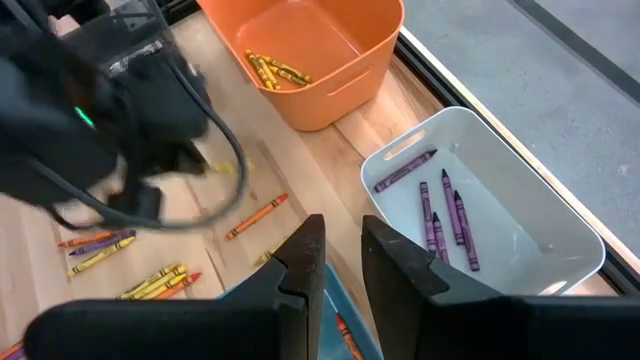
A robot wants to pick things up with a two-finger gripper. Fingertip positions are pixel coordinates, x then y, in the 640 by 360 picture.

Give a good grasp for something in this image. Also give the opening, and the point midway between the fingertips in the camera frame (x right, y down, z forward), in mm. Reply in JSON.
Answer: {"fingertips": [[233, 219], [246, 161]], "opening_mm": 80, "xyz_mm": [-100, 16, 420]}

